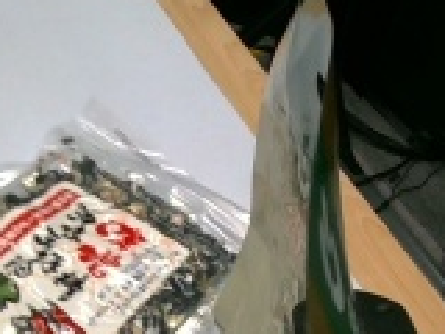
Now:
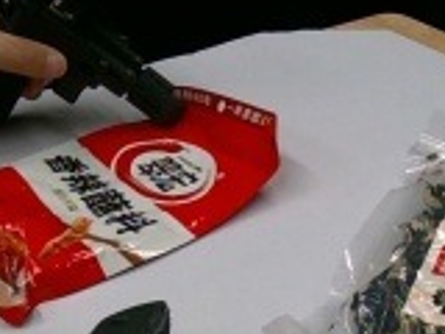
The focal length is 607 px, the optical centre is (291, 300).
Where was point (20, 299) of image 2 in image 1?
out of view
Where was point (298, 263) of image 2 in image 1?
out of view
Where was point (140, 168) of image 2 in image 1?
out of view
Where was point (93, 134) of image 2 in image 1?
out of view
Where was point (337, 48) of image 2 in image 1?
out of view
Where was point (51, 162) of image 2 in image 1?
out of view
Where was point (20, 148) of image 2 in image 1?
out of view
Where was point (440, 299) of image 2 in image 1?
out of view
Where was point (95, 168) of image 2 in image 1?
out of view
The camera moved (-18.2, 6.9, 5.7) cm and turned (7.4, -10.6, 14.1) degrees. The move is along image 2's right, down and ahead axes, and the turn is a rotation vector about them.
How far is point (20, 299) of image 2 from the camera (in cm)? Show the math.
Same point in image 1: out of view, so can't triangulate
Depth: about 31.5 cm
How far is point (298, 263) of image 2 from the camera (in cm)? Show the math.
Same point in image 1: out of view, so can't triangulate
Depth: about 34.4 cm
